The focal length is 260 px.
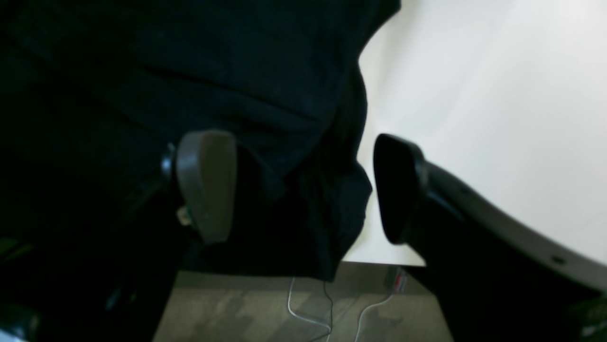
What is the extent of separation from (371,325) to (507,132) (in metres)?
1.205

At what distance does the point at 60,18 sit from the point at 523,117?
0.298m

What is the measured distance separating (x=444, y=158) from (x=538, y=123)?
0.307 ft

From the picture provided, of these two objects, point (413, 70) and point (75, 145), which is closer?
point (75, 145)

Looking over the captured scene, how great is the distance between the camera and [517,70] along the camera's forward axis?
0.641 feet

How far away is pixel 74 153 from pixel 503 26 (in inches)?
10.98

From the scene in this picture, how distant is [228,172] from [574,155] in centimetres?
29.9

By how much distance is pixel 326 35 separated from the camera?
0.438ft

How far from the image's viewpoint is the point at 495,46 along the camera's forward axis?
18.7 centimetres

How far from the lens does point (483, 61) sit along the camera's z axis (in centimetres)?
18.7

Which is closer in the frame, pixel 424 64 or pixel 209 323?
pixel 424 64

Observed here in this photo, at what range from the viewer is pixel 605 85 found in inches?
8.77

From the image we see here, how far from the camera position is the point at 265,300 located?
1.013 metres

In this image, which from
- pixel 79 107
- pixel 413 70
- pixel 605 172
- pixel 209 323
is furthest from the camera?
pixel 209 323

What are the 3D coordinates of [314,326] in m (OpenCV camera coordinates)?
(0.041, 0.646, 1.084)

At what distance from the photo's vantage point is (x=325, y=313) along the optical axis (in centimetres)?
108.8

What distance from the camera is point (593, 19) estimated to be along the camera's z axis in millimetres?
206

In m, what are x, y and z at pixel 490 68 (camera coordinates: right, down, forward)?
(0.136, -0.075, 0.189)

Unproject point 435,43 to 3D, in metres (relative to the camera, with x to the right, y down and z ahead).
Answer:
(0.089, -0.086, 0.175)

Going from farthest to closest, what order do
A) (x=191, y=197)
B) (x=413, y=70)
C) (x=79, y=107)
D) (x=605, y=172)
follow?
(x=605, y=172) > (x=413, y=70) > (x=79, y=107) > (x=191, y=197)

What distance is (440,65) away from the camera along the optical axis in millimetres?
178

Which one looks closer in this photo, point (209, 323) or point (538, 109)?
point (538, 109)

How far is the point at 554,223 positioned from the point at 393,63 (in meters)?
0.217
